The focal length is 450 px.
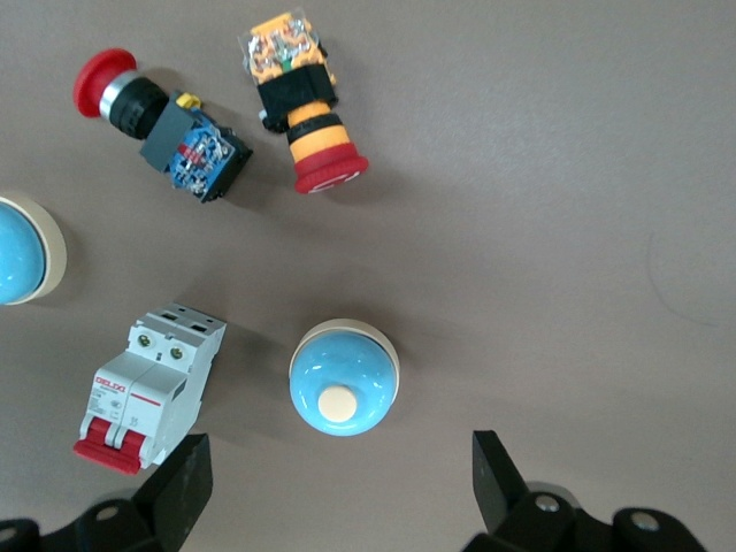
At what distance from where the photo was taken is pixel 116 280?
10.31 inches

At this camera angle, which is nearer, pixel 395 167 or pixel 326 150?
pixel 326 150

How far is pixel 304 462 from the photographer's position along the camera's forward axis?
11.19 inches

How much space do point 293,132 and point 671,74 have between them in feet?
0.606

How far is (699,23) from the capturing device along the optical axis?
20.8 centimetres

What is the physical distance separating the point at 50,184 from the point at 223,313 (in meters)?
0.121

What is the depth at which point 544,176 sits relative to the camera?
9.07 inches

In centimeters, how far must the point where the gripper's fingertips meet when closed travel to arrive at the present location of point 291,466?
14.2

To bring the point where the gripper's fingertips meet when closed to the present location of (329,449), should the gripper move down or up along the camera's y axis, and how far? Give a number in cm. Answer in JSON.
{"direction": "down", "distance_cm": 4.8}

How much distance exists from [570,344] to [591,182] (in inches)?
3.55

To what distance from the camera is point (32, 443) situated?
29.5cm

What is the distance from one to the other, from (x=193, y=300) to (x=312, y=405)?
0.096 m

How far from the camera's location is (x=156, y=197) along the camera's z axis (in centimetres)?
24.8

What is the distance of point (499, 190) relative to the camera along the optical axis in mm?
234

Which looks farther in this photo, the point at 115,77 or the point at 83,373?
the point at 83,373

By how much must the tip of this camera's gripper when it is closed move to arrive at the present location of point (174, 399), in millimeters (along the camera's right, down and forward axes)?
(-87, 1, 56)

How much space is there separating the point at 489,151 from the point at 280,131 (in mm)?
108

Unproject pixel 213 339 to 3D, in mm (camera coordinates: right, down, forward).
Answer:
(-88, 35, 250)

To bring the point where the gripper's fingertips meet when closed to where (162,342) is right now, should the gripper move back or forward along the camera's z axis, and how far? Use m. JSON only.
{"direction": "forward", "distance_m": 0.060}

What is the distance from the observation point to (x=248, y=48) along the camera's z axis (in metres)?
0.203

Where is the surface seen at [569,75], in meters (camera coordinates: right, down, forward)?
(0.098, -0.100, 0.218)

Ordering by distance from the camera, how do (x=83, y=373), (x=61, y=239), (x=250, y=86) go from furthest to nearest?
(x=83, y=373) → (x=61, y=239) → (x=250, y=86)

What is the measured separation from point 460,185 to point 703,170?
0.122 m

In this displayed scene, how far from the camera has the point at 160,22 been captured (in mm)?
225

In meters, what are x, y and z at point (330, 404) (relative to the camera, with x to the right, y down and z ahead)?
(-0.020, 0.064, 0.226)

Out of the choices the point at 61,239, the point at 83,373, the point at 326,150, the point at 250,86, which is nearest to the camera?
the point at 326,150

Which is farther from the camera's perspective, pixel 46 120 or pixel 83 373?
pixel 83 373
